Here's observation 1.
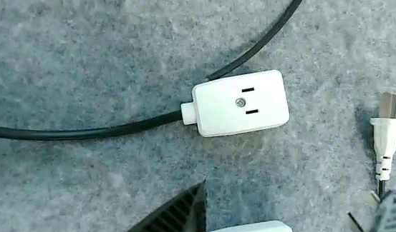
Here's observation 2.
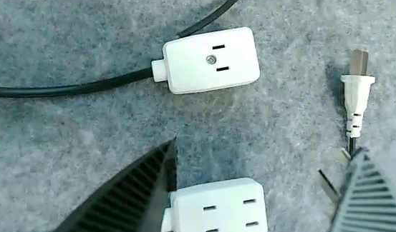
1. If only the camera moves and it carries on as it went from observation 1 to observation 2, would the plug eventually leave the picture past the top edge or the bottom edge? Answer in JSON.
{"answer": "the top edge"}
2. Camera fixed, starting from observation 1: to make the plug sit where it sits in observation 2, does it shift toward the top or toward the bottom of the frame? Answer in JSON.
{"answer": "toward the top"}
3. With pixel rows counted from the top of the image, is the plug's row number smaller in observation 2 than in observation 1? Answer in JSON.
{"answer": "yes"}
